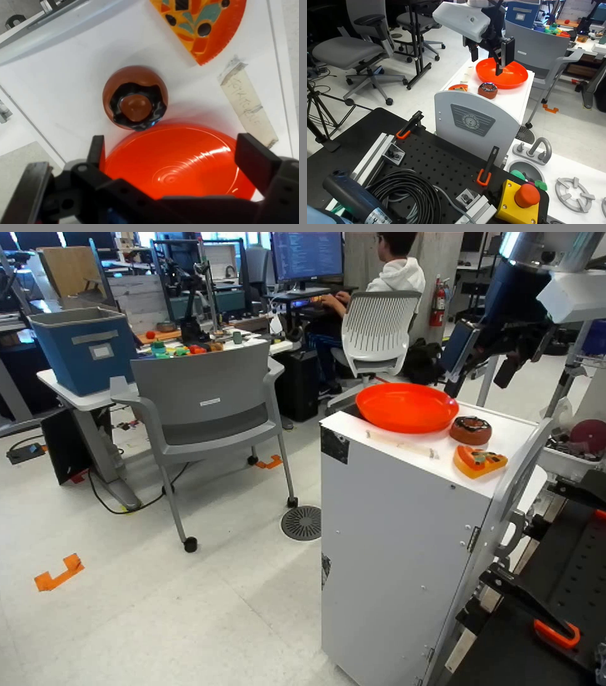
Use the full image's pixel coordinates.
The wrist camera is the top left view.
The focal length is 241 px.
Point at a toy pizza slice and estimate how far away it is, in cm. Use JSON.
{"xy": [207, 29], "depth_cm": 18.5}
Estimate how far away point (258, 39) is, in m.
0.20
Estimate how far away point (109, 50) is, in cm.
21.2
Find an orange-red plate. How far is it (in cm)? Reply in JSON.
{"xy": [177, 160], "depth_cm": 27.8}
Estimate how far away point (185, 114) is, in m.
0.25
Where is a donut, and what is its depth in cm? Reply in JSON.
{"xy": [135, 105], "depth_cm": 20.5}
